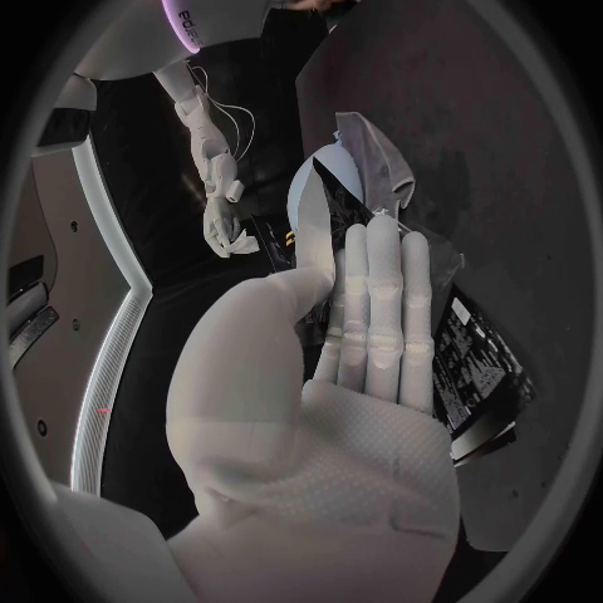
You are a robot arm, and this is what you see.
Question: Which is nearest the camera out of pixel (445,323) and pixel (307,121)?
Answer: Pixel (445,323)

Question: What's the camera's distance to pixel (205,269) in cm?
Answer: Around 127.9 centimeters

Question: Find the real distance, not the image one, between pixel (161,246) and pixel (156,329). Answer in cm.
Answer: Around 59.2 centimeters

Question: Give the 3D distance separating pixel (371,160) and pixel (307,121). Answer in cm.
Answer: Around 47.3 centimeters

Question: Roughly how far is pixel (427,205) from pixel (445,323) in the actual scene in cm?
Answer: Around 13.6 centimeters

